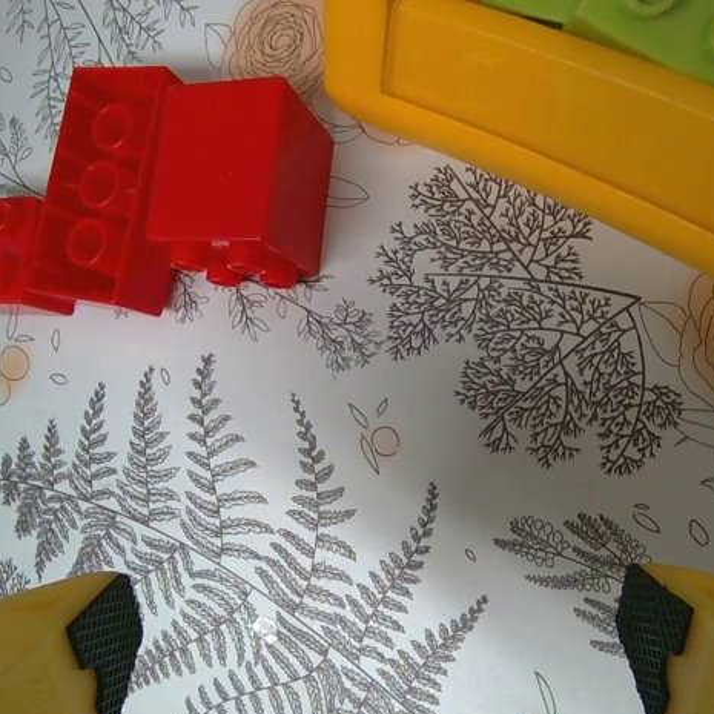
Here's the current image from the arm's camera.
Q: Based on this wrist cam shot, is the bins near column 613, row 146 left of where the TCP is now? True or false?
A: false
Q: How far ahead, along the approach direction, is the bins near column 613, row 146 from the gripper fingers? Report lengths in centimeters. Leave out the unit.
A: 4.0
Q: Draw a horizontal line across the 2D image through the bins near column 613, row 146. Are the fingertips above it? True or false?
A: false
